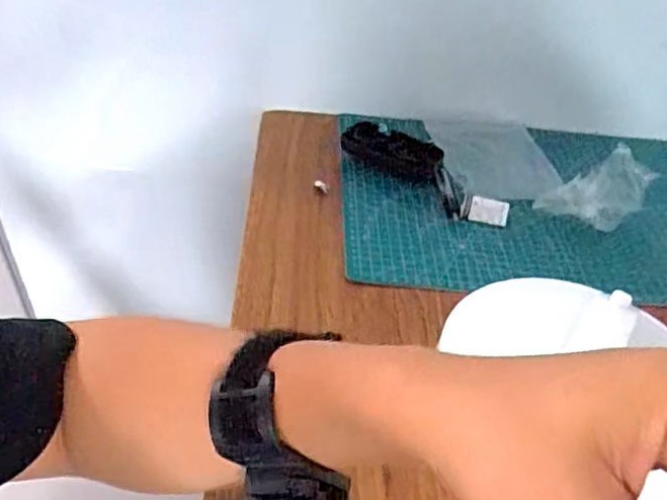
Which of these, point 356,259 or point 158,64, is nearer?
point 356,259

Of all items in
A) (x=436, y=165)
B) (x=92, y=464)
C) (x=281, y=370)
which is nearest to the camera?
(x=281, y=370)

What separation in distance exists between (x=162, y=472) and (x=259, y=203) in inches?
14.33

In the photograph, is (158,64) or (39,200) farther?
(39,200)

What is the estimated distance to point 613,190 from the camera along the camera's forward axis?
0.641 m

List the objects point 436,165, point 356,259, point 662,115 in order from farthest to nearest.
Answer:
point 662,115, point 436,165, point 356,259

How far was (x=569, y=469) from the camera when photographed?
0.561ft

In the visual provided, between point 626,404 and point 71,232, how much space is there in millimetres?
924

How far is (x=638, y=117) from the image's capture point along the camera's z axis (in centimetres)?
89.8

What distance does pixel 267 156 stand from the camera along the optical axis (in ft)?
2.140

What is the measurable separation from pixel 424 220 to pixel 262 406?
39.9 centimetres

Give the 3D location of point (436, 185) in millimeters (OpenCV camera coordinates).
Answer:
(107, -67, 651)

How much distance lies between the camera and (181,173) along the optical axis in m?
0.864

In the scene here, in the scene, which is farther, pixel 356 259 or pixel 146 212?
pixel 146 212

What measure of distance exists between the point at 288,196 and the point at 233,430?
387 mm

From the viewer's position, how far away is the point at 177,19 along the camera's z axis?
583mm

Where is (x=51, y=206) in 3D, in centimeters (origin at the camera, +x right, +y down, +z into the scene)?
(-43.0, -6.5, 92.8)

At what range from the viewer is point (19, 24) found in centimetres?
75.6

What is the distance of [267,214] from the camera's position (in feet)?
1.988

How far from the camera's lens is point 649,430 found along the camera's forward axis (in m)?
0.170

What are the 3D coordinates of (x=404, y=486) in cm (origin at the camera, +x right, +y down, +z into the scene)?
(4.4, 14.7, 39.0)

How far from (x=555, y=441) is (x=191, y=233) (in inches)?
32.98

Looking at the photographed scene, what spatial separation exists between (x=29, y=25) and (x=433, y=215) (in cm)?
52.6
